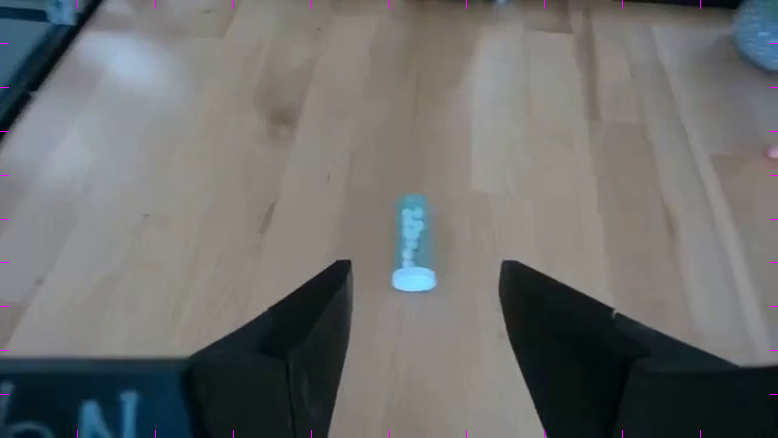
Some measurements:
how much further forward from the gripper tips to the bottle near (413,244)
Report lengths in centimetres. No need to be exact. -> 13 cm.
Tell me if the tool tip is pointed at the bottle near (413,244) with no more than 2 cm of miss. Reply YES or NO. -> NO.
